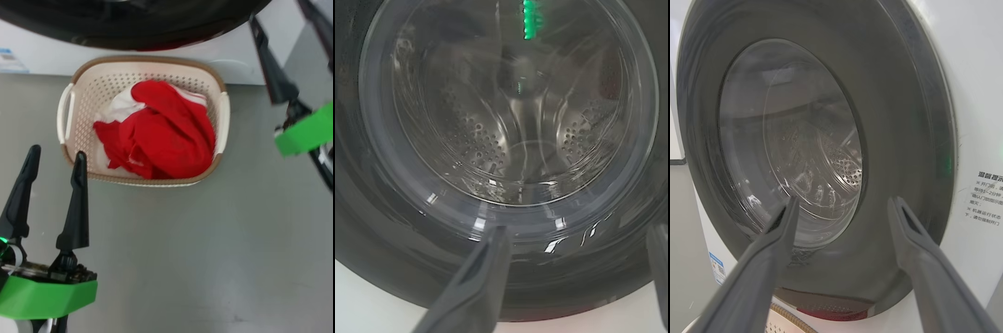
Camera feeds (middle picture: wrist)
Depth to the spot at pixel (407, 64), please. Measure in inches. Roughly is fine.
It's 16 in away.
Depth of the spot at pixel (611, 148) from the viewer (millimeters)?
Looks like 405 mm.
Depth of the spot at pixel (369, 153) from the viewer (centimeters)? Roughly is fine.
41 cm, roughly.
